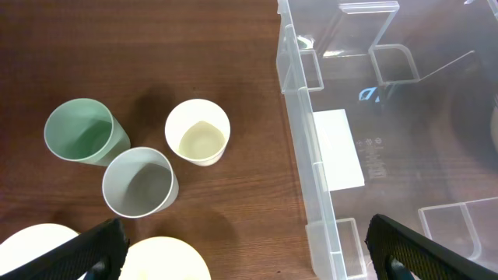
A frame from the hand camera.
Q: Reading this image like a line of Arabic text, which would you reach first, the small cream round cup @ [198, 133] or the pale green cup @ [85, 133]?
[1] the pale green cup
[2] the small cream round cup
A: [2] the small cream round cup
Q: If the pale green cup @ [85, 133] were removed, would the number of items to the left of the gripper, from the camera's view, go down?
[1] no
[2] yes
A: [2] yes
